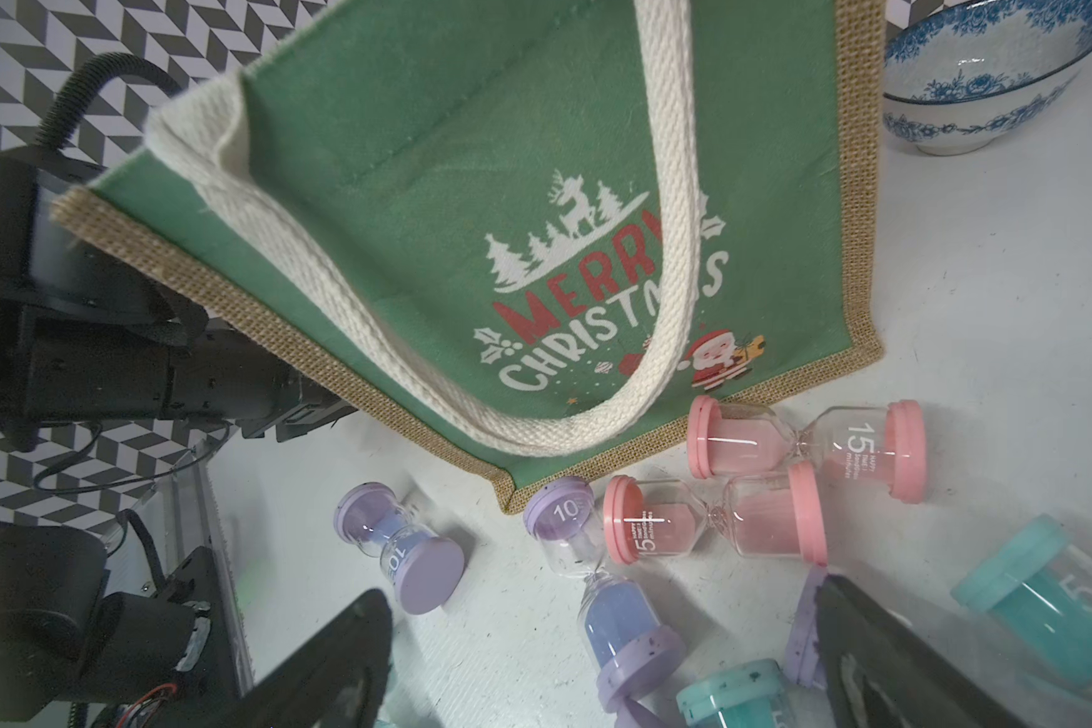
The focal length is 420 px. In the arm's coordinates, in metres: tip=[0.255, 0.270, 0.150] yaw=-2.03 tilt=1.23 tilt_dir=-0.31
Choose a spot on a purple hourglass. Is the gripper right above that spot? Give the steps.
Purple hourglass: pixel (595, 581)
Where the gripper would land: (680, 682)
Error right in the picture ≈ -0.040 m
Error up in the picture ≈ 0.045 m
Picture right, in the arm's axes = (cos(yaw), sin(yaw)) = (cos(-2.03), sin(-2.03)) = (-0.443, -0.896)
Picture up, in the arm's axes = (-sin(yaw), cos(yaw)) = (0.896, -0.443)
Move = error right · picture right + error up · picture up = -0.040 · (-0.443, -0.896) + 0.045 · (0.896, -0.443) = (0.058, 0.016) m
New position = tip + move = (0.255, 0.270) + (0.058, 0.016) = (0.313, 0.286) m
Length of the move = √(0.058² + 0.016²) = 0.060 m
Lined up (within 0.02 m)? 0.060 ≥ 0.02, so no
